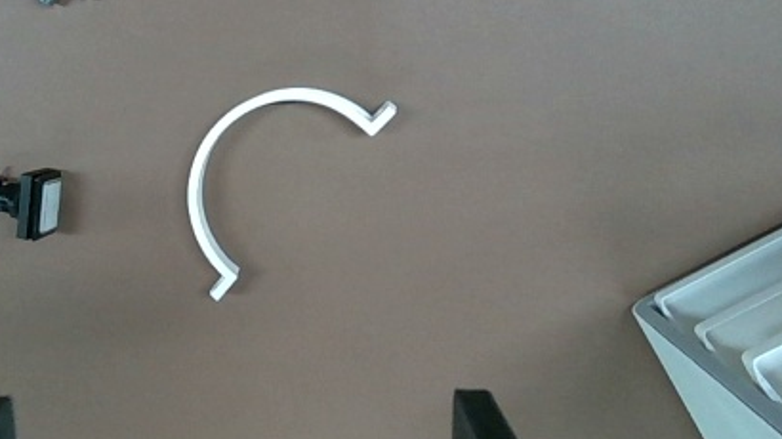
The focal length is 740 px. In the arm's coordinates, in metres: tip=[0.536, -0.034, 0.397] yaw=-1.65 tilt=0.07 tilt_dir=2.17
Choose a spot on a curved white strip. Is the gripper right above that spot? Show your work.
Curved white strip: pixel (313, 96)
Going straight down, the gripper lands at: (298, 141)
Error right in the image ≈ 0.012 m
Error up in the image ≈ 0.035 m
Image right, in the arm's axes = (cos(yaw), sin(yaw)) = (cos(-1.65), sin(-1.65)) = (-0.079, -0.997)
Image up, in the arm's axes = (-sin(yaw), cos(yaw)) = (0.997, -0.079)
Move = error right × image right + error up × image up = 0.012 × (-0.079, -0.997) + 0.035 × (0.997, -0.079) = (0.034, -0.015) m
New position = tip + move = (0.536, -0.034) + (0.034, -0.015) = (0.570, -0.049) m
Distance to move = √(0.034² + (-0.015)²) = 0.037 m
Lined up (within 0.02 m)? 0.037 ≥ 0.02, so no
